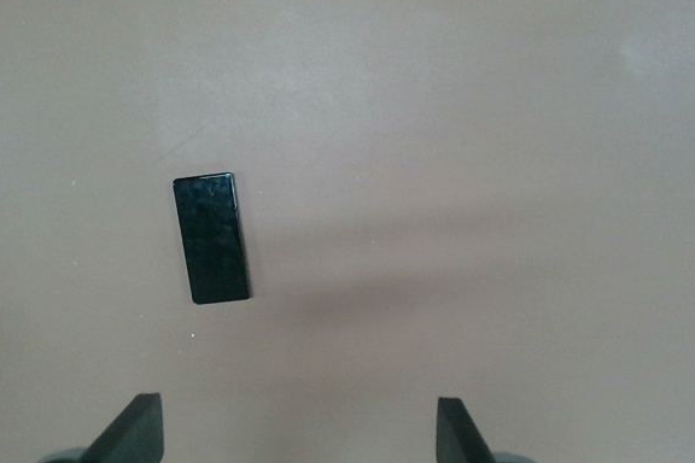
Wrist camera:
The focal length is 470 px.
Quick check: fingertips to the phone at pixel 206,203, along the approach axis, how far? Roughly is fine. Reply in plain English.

Approx. 0.41 metres.

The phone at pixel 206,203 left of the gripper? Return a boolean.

true

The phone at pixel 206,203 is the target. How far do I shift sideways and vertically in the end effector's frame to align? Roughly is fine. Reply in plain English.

It's 0.14 metres to the left and 0.06 metres up.

